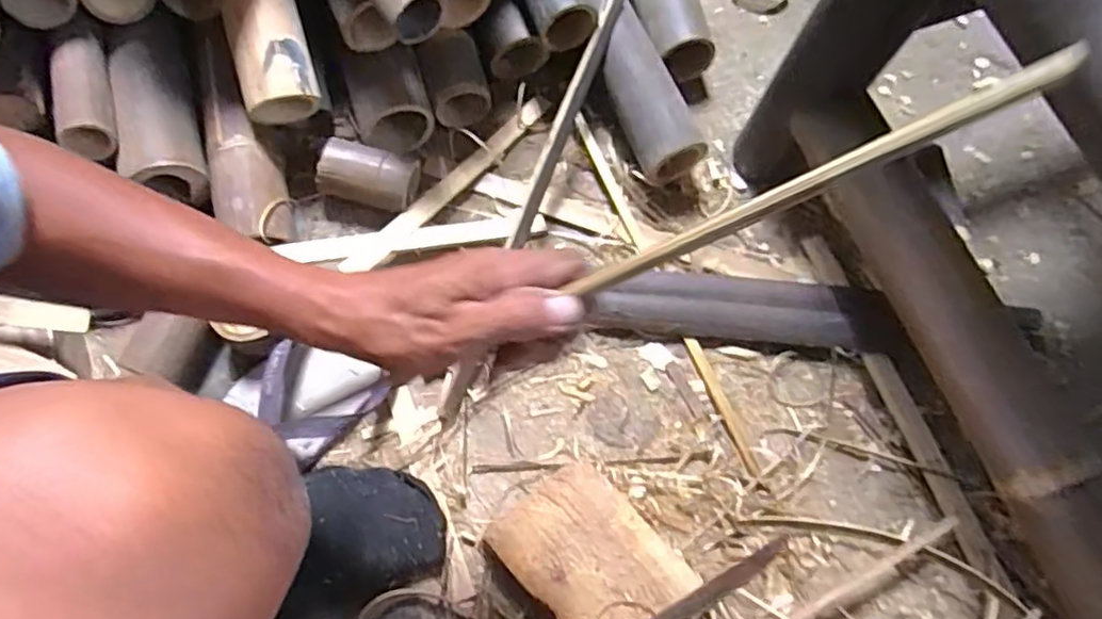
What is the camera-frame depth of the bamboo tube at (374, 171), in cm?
68.6
